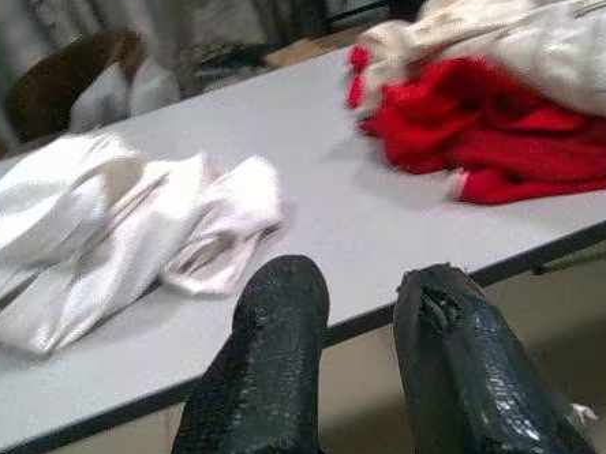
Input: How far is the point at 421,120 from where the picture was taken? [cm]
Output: 47
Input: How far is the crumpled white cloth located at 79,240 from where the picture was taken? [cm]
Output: 38
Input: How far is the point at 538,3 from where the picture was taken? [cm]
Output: 48
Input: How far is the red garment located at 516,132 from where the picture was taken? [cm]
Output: 42
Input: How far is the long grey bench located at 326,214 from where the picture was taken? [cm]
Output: 44
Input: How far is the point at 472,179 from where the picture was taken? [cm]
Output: 42
